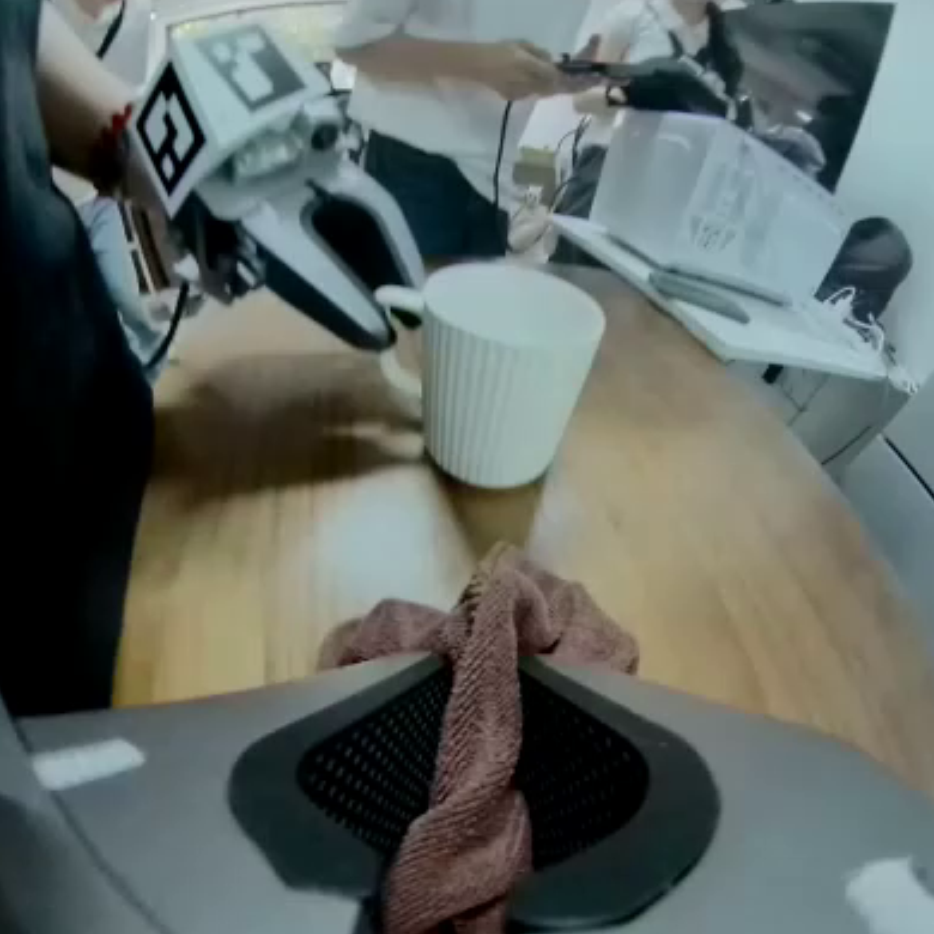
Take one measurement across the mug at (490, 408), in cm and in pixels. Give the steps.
Real span ≈ 12.4 cm
Edge pixels: (490, 264), (490, 487)
Span in pixels = 487 - 264 = 223 px
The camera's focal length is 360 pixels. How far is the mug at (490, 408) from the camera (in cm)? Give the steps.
Distance = focal length * real span / span in pixels = 360 * 12.4 / 223 = 20.0 cm
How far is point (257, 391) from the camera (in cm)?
24.7
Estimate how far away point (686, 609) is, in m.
0.181
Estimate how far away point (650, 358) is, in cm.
36.1
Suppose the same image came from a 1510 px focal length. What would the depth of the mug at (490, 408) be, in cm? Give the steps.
Distance = focal length * real span / span in pixels = 1510 * 12.4 / 223 = 84.0 cm
